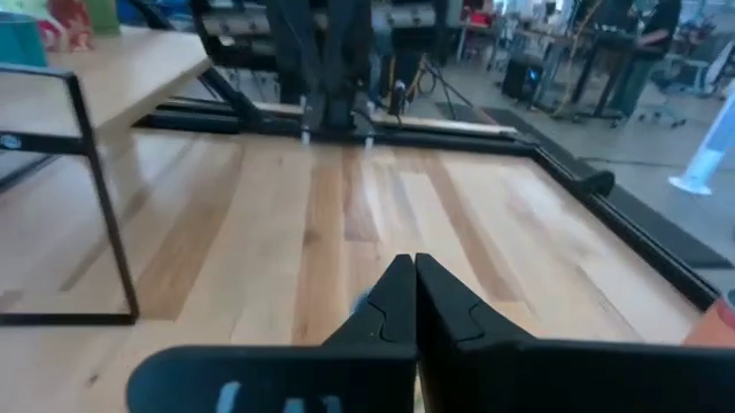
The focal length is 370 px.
Question: What's the depth of point 528,247 in this frame (millimetres)?
Answer: 441 millimeters.

Question: I need the depth offset of point 663,210 relative to point 70,392, please. Report lengths in millimetres.
Answer: 2558 millimeters.

Question: Given point 167,30 and point 612,313, return the one farther from the camera.
Answer: Point 167,30.

Question: How distant is point 179,31 from point 612,313 (millimetres)?
Answer: 656 millimeters.

